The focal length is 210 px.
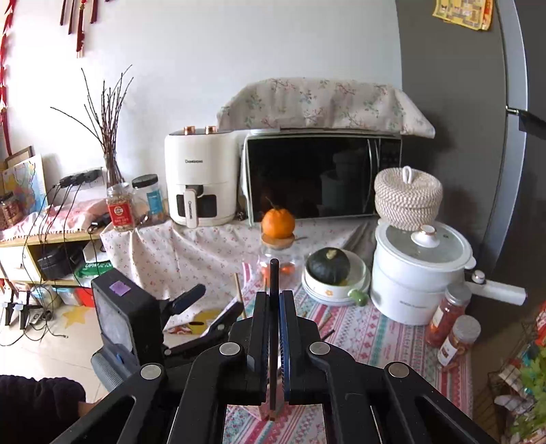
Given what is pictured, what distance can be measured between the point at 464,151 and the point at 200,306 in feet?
3.324

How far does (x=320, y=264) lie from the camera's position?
58.2 centimetres

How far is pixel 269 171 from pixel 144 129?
0.596 meters

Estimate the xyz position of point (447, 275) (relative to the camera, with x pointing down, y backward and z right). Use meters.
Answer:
(0.092, -0.401, 0.347)

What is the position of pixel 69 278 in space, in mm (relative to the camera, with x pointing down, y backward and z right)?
(212, -775, -876)

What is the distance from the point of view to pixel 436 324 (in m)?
0.412

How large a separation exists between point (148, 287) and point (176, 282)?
0.342 ft

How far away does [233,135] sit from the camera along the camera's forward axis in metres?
0.734

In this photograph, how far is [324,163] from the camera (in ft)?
2.216

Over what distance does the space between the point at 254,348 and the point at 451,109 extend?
0.889 metres

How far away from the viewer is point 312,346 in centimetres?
7.8

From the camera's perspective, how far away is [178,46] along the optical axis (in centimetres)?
72.8

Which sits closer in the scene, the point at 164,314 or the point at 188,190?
the point at 164,314

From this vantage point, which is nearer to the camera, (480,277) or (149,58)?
(480,277)

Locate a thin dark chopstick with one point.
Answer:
[273,273]

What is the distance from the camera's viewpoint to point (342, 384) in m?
0.060

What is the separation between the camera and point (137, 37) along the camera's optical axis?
67.0 centimetres

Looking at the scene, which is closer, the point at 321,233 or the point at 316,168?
the point at 316,168
